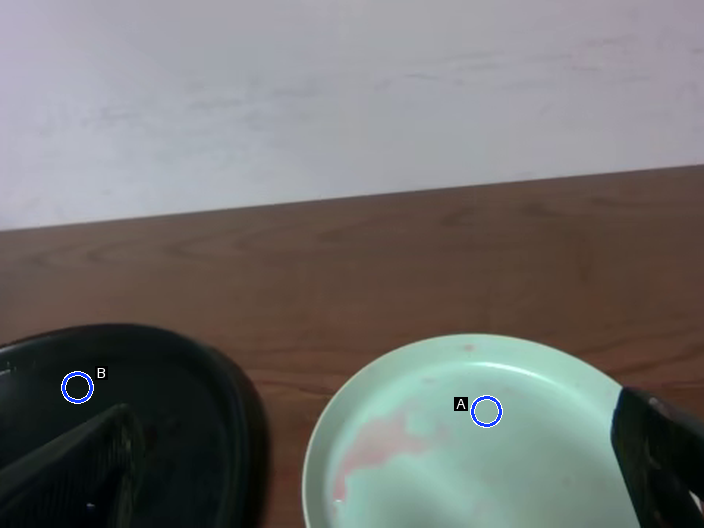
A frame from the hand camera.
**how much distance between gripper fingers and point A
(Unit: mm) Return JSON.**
{"value_mm": 220}

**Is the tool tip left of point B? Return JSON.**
{"value": false}

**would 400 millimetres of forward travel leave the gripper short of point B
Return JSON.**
{"value": false}

